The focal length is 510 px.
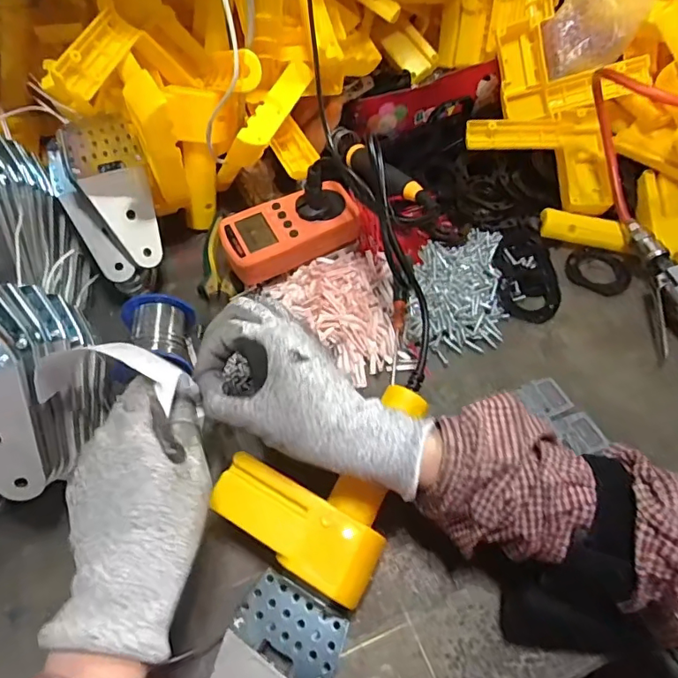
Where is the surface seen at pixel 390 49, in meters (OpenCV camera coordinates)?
(0.060, -0.342, 0.582)

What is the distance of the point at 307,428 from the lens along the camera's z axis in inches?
12.16

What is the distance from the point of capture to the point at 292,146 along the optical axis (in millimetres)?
493

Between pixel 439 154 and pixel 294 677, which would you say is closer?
pixel 294 677

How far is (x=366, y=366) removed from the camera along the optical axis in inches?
17.93

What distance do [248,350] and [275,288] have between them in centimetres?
16.7

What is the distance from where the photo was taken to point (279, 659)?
331mm

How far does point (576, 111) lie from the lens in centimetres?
54.5

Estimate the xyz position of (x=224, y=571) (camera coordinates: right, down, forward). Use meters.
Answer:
(-0.083, 0.166, 0.378)

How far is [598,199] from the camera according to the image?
21.00 inches

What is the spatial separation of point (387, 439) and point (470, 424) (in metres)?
0.051

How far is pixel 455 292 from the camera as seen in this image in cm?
47.8

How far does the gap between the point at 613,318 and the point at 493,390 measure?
0.457 feet

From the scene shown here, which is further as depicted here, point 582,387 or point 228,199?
point 228,199

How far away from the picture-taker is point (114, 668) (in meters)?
0.255

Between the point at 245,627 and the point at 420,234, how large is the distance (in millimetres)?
361

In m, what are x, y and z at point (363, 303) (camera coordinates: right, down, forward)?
(0.021, -0.035, 0.472)

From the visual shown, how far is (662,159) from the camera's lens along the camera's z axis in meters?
0.533

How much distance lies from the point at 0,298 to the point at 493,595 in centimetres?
37.4

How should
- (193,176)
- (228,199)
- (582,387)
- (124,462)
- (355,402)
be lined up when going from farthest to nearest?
(228,199), (193,176), (582,387), (355,402), (124,462)

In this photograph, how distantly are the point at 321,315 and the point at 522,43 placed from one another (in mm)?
382

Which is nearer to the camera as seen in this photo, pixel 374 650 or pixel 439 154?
pixel 374 650

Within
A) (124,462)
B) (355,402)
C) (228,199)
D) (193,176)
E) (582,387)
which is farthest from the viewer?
(228,199)
